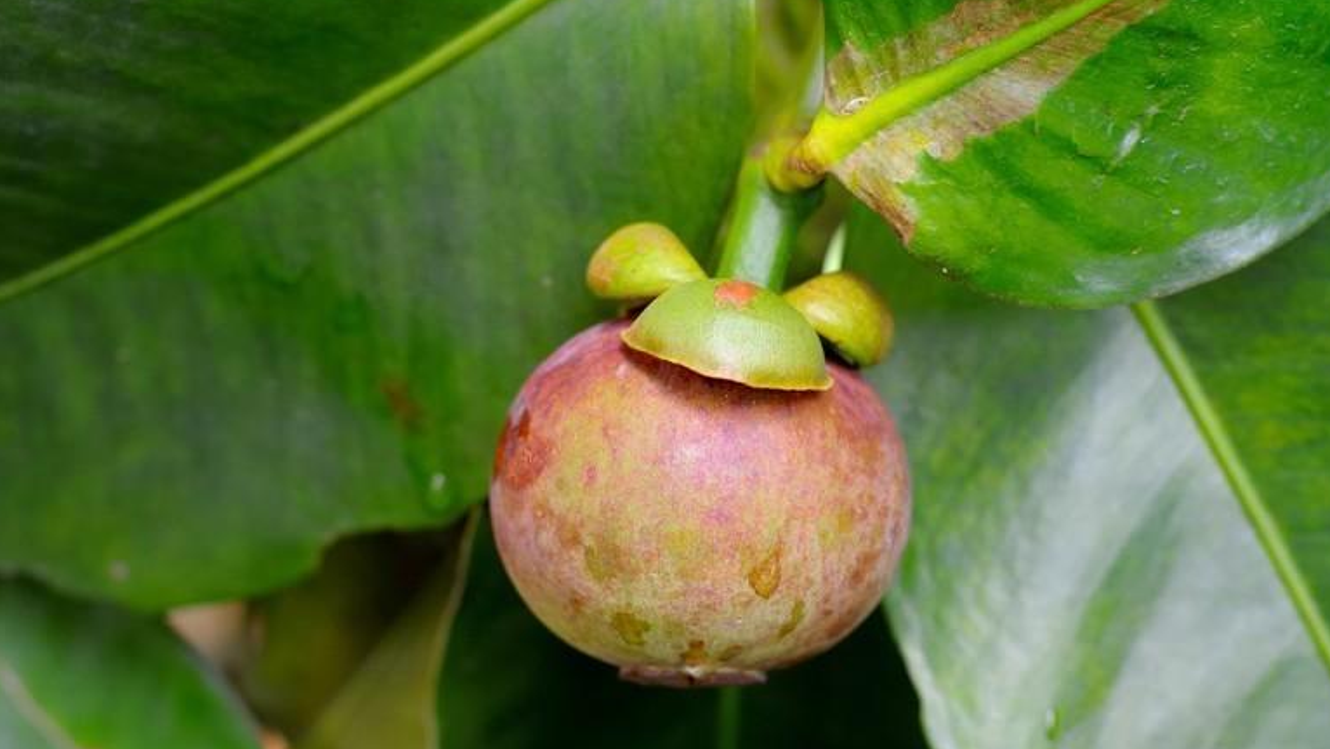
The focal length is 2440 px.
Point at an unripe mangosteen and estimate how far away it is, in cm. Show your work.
Location: (695, 513)
Endpoints: (495, 478), (900, 544)
Apparent size = sqrt((900 - 495)^2 + (544 - 478)^2) = 410 px
Actual size ≈ 5.5 cm
Distance from the camera = focal length * actual size / apparent size = 2440 * 5.5 / 410 = 32.7 cm
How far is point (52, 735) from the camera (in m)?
0.47
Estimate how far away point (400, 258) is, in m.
0.40
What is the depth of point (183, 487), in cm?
42.1
